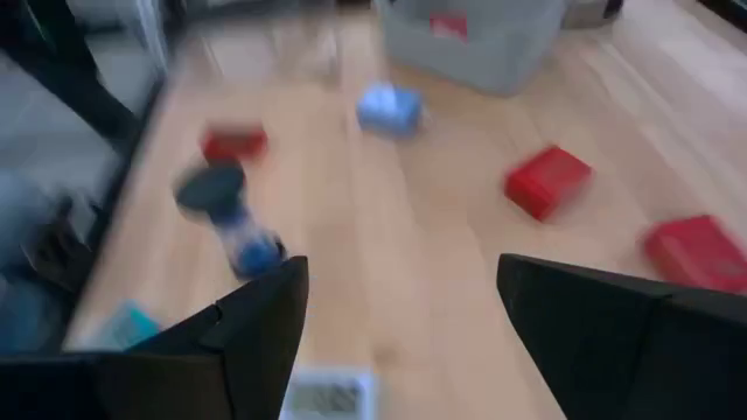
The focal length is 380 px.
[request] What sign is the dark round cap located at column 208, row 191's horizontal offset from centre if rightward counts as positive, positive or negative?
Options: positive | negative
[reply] negative
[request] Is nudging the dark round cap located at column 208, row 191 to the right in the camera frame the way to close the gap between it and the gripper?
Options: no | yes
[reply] yes
